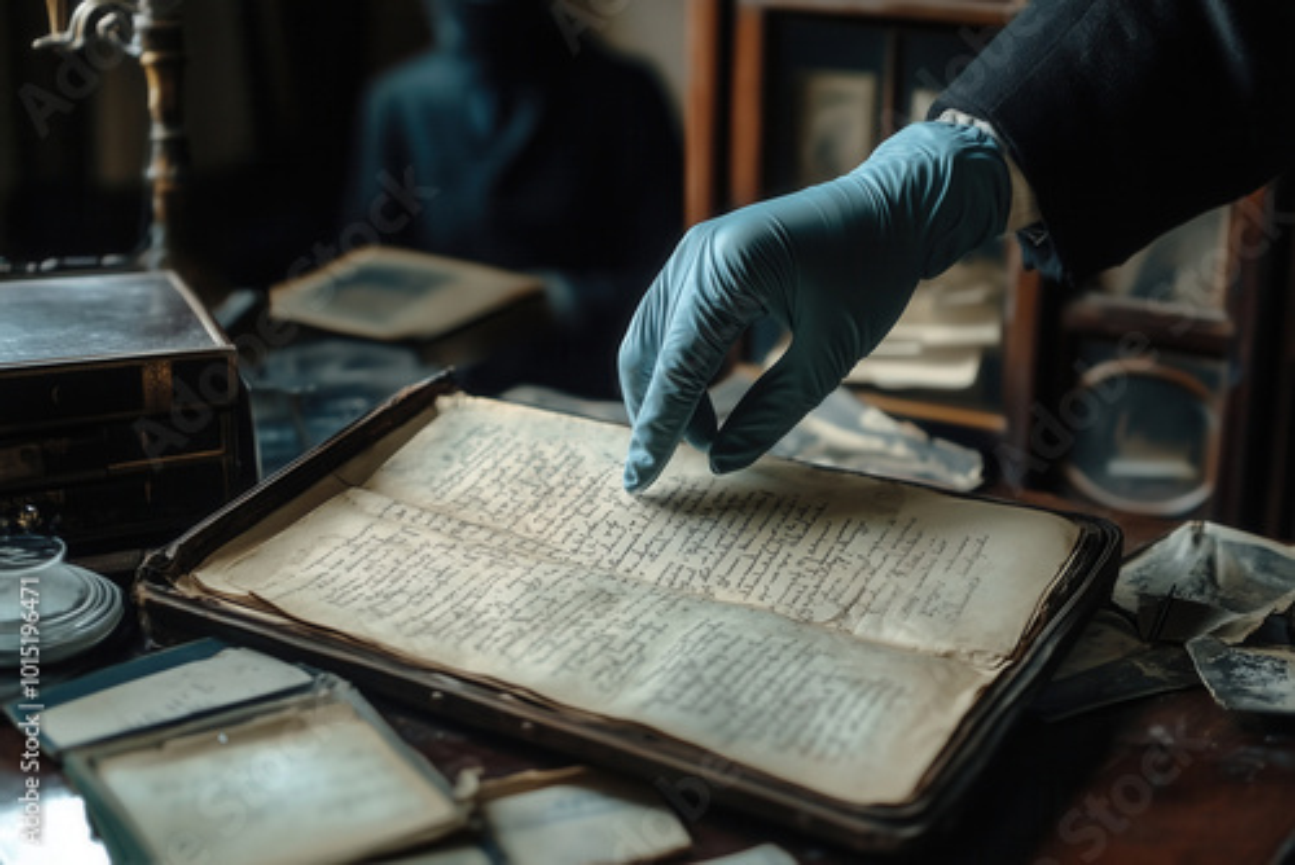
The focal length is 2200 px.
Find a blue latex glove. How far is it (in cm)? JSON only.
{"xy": [806, 288], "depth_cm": 85.3}
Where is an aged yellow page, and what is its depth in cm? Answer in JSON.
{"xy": [656, 584], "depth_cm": 76.6}
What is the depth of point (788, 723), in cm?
68.7
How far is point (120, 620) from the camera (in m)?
0.78
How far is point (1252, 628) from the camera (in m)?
0.77
